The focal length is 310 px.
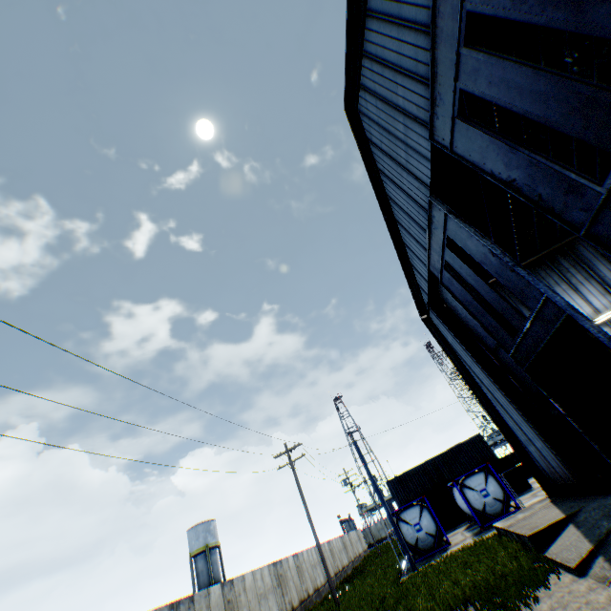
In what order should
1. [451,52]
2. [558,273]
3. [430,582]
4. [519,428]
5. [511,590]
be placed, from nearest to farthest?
1. [451,52]
2. [511,590]
3. [430,582]
4. [519,428]
5. [558,273]

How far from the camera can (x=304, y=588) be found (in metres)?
23.9

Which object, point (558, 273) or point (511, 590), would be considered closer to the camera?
point (511, 590)

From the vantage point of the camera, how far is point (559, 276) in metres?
19.2

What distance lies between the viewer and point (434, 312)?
58.4 feet

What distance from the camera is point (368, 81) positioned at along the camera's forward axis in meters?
12.1

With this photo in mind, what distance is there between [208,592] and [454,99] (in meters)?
22.6

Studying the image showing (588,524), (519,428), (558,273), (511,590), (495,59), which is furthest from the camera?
(558,273)

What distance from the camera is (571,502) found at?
39.6 ft

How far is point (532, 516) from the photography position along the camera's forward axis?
42.9 feet

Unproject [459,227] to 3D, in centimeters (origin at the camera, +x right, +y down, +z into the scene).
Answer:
(558, -281, 1105)

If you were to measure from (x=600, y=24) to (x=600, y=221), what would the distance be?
11.1ft

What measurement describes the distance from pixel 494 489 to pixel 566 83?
2428cm

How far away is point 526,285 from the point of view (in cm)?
930

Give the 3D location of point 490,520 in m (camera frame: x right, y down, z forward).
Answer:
(12.69, 14.79, 20.98)

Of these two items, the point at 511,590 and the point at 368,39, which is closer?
the point at 511,590

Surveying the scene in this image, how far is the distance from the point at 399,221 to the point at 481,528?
814 inches

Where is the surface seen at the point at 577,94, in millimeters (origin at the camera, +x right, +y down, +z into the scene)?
(4855, -3763, 5461)

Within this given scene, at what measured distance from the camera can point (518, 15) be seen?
18.6ft

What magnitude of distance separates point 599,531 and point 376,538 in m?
68.8

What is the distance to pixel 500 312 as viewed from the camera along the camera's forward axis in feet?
37.3

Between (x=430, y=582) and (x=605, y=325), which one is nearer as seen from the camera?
(x=430, y=582)

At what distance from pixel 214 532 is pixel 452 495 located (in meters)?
35.5
